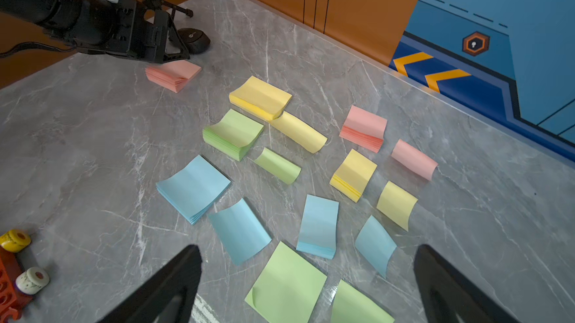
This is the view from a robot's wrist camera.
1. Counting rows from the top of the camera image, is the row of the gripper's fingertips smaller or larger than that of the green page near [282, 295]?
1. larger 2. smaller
2. smaller
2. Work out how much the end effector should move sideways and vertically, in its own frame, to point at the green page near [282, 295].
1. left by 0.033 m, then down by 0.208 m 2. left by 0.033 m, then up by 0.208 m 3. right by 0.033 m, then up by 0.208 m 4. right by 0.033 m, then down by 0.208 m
1. left by 0.033 m, then down by 0.208 m
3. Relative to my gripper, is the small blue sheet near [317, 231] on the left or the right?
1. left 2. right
2. right
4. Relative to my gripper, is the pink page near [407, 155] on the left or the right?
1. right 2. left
1. right
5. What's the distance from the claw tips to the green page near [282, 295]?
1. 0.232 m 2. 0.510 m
1. 0.232 m
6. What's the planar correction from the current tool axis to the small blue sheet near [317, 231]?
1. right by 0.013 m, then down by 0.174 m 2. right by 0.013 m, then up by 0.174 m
1. right by 0.013 m, then down by 0.174 m
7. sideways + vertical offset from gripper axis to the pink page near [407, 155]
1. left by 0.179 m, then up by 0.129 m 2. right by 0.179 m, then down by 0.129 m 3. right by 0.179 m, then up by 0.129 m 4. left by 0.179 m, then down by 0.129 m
2. right by 0.179 m, then down by 0.129 m
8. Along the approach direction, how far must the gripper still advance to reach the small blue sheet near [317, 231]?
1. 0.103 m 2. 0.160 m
2. 0.160 m
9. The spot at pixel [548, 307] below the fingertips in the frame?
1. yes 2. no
1. yes
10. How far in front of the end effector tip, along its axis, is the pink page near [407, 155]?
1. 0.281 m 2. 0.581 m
1. 0.281 m
